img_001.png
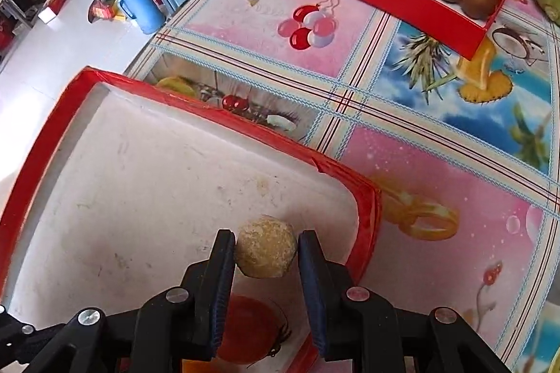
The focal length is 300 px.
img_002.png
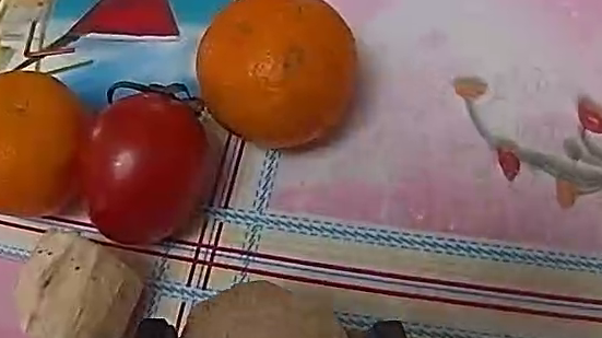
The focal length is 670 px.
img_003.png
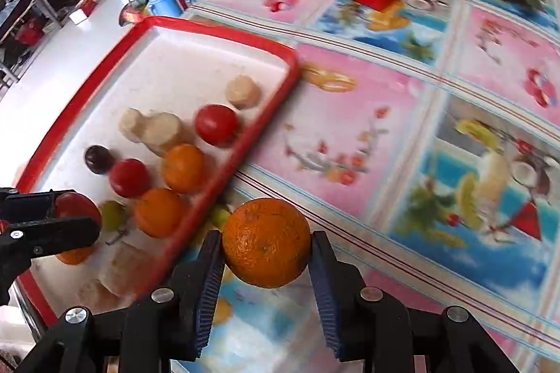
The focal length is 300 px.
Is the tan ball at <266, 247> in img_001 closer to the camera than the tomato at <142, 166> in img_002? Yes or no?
yes

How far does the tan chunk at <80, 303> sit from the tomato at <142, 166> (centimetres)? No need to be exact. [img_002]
3

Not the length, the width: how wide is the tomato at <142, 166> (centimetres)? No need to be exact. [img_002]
3

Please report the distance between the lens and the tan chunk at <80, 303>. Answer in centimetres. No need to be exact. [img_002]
13

